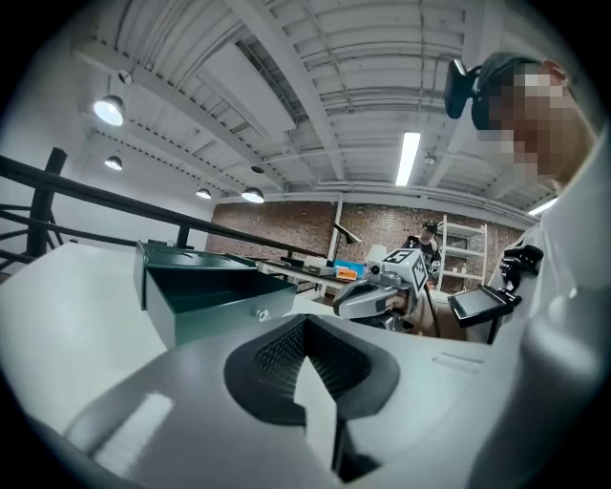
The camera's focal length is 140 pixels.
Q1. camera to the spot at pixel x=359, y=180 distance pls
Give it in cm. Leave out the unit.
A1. 325.3

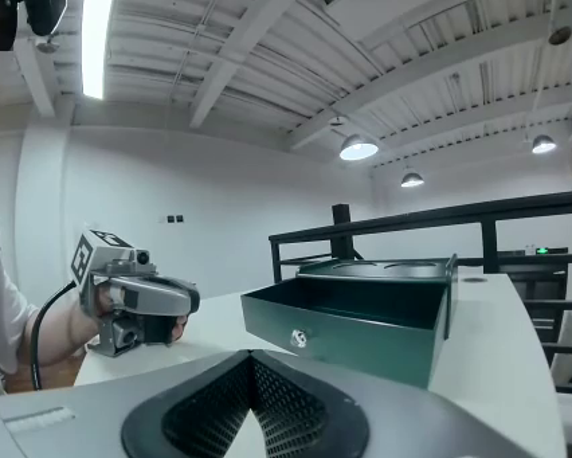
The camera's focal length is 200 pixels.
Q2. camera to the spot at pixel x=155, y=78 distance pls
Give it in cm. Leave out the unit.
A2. 182.7

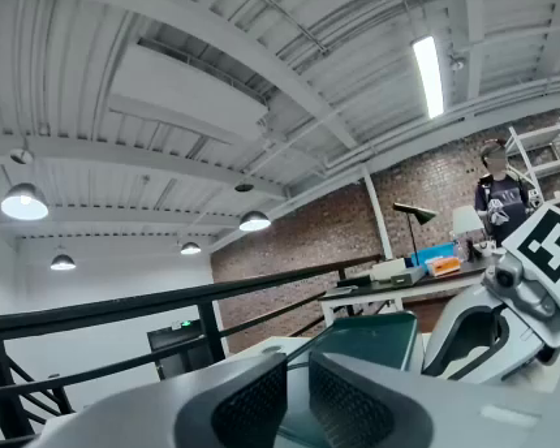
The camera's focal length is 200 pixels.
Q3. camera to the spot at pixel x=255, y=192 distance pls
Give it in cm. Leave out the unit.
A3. 379.5

